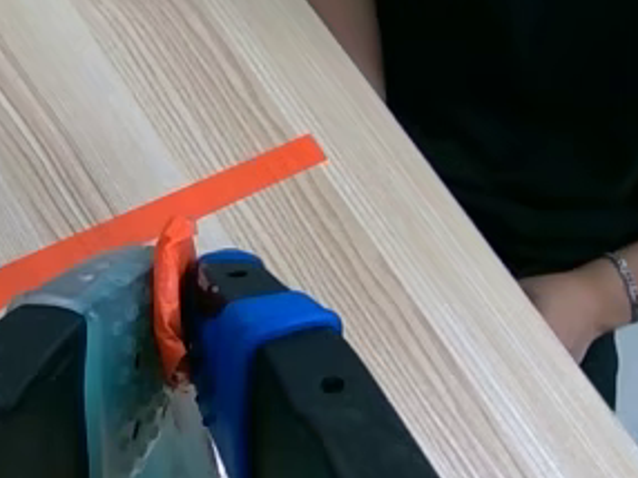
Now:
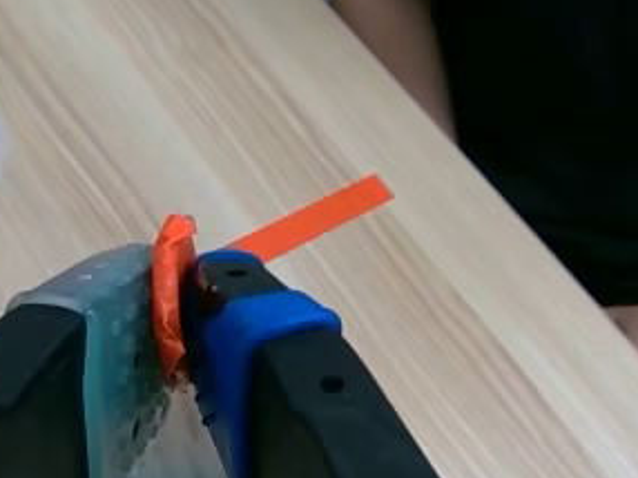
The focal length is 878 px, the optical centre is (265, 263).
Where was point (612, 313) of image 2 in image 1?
[525, 286]
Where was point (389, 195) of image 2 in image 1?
[322, 156]
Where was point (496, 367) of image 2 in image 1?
[415, 334]
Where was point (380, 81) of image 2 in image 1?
[319, 38]
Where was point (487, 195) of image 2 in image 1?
[416, 162]
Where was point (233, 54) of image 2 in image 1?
out of view
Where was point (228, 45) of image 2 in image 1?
out of view
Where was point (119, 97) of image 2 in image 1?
[53, 35]
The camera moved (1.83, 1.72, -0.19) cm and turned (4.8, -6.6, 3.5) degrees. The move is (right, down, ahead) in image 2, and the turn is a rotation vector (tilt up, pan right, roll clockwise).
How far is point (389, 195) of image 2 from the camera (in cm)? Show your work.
Same point in image 1: (322, 156)
Lens distortion: small
Corrected for the turn = (322, 156) rotated by (-4.8, 6.6, -3.5) degrees = (420, 223)
Shift in x = 420 − 389 = 31 px
Pixels from centre = 420 − 265 = 155 px
Depth = (focal length × move right − pixels from centre × move ahead) ÷ shift = (878 × 1.83 − 155 × (-0.19)) ÷ 31 = (1606.74 − (-29.45)) ÷ 31 = 1636.19 ÷ 31 = 52.8 cm
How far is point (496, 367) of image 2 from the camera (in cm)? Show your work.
Same point in image 1: (415, 334)
Lens distortion: small
Corrected for the turn = (415, 334) rotated by (-4.8, 6.6, -3.5) degrees = (530, 399)
Shift in x = 530 − 496 = 34 px
Pixels from centre = 530 − 265 = 265 px
Depth = (focal length × move right − pixels from centre × move ahead) ÷ shift = (878 × 1.83 − 265 × (-0.19)) ÷ 34 = (1606.74 − (-50.35)) ÷ 34 = 1657.09 ÷ 34 = 48.7 cm
